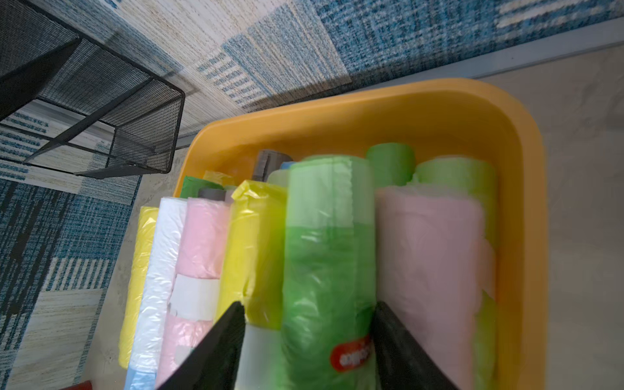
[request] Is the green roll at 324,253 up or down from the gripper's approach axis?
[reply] up
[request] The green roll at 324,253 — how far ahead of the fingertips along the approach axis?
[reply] 0.011 m
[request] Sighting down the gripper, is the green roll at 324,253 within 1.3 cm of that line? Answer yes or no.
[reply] no
